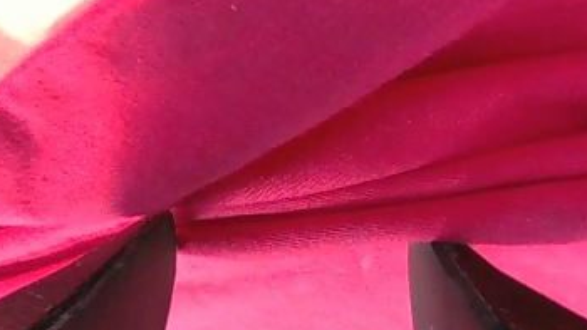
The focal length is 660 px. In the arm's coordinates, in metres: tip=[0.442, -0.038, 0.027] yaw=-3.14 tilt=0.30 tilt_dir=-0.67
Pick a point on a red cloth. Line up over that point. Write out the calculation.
Red cloth: at (524, 14)
Spot straight below the gripper: (288, 225)
Gap right in the picture: about 0.041 m
Gap up in the picture: about 0.056 m
Picture right, in the arm's axes = (cos(yaw), sin(yaw)) = (cos(-3.14), sin(-3.14)) = (-1.000, -0.002)
Picture up, in the arm's axes = (-sin(yaw), cos(yaw)) = (0.002, -1.000)
Move = gap right * picture right + gap up * picture up = 0.041 * (-1.000, -0.002) + 0.056 * (0.002, -1.000) = (-0.041, -0.056) m
Goal = tip + move = (0.442, -0.038) + (-0.041, -0.056) = (0.401, -0.094) m
Length of the move = sqrt((-0.041)^2 + (-0.056)^2) = 0.069 m
Lined up before moving (within 0.02 m)? 0.069 >= 0.02, so no
